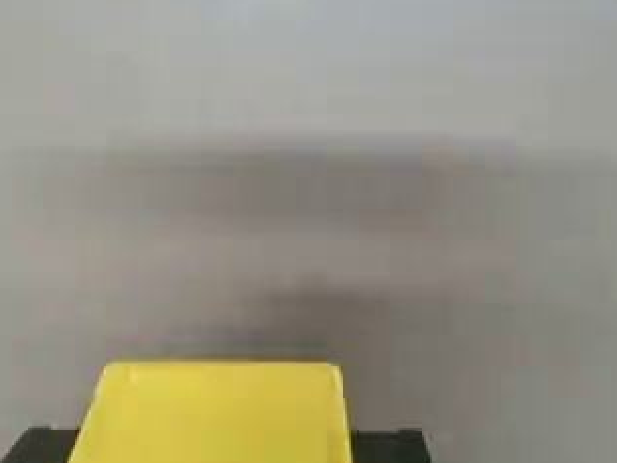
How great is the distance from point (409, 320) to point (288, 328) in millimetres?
47

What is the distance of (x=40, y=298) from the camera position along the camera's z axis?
0.984 ft

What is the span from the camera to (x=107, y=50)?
0.898 feet

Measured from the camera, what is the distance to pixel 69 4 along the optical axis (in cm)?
26.9

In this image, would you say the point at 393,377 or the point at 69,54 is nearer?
the point at 69,54

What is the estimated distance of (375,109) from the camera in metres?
0.279

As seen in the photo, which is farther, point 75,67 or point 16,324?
point 16,324

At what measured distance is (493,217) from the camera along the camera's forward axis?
290 mm

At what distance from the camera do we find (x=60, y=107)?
27.9 centimetres

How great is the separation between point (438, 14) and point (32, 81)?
0.150 meters

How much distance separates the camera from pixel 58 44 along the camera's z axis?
0.273m

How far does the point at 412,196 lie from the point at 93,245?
124 millimetres

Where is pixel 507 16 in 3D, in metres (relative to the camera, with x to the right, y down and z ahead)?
(0.070, -0.076, 0.270)

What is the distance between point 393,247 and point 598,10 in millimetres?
111

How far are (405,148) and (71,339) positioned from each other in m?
0.152

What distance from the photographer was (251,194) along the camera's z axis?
0.288 metres

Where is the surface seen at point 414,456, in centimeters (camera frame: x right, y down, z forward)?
(1.8, 3.8, 13.0)

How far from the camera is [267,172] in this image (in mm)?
286

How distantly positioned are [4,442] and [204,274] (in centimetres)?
11.6

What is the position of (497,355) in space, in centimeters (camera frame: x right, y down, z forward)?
(7.4, 4.9, 30.5)

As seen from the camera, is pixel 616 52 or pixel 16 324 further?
pixel 16 324
